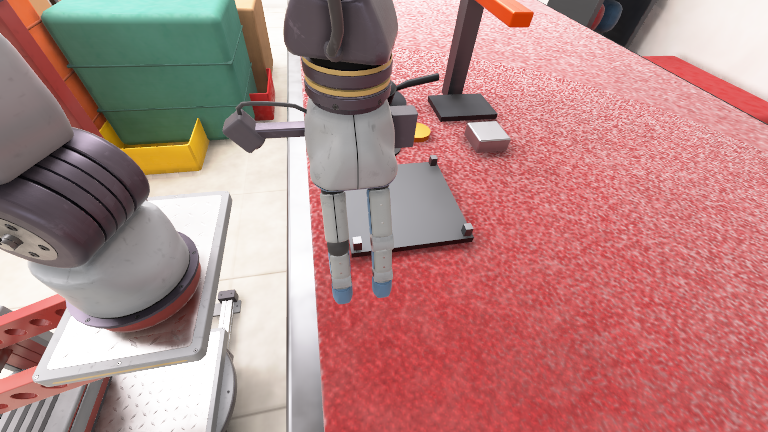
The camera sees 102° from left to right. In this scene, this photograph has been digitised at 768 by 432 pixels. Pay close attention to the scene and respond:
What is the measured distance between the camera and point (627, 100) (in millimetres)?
1089

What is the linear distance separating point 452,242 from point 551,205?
0.28m

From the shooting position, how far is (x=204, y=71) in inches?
73.57

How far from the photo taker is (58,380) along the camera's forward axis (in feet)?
1.38

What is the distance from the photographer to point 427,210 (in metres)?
0.65

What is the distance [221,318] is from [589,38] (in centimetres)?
216.1

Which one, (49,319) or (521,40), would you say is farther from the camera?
(521,40)

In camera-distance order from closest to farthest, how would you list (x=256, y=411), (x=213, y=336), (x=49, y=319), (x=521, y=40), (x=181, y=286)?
1. (x=181, y=286)
2. (x=49, y=319)
3. (x=213, y=336)
4. (x=256, y=411)
5. (x=521, y=40)

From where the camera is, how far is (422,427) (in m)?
0.40

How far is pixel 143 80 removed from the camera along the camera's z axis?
1838 mm

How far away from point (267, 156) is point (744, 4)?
10.408 ft

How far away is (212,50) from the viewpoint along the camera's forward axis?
5.895 ft

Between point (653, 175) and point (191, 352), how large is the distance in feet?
3.54

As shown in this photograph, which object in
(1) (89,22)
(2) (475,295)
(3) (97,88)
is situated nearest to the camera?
(2) (475,295)

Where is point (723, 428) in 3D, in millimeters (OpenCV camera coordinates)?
(463, 290, 425)

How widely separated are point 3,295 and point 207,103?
1.36m

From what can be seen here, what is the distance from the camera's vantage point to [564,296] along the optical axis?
1.796 feet

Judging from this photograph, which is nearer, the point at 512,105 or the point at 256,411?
the point at 512,105

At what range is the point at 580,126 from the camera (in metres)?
0.95

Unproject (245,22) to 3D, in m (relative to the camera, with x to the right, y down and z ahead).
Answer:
(-1.027, -1.435, 2.307)

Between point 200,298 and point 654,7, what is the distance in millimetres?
3534

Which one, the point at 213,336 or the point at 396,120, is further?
the point at 213,336

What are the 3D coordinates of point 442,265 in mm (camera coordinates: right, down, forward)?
(108, 92, 576)
